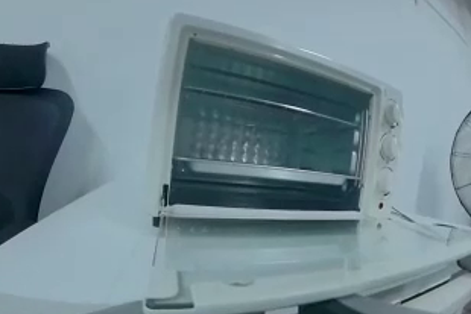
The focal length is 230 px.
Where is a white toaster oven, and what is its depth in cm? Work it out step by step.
Location: (265, 129)
Endpoints: (266, 218), (286, 48)
Span in the image = √((286 − 266)² + (218 − 48)²) = 171 px
True span ≈ 24.0 cm
Depth = focal length × true span ÷ span in the image = 230 × 24.0 ÷ 171 = 32.3 cm
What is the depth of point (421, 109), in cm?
113.3
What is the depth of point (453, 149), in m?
1.02
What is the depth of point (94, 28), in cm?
55.4
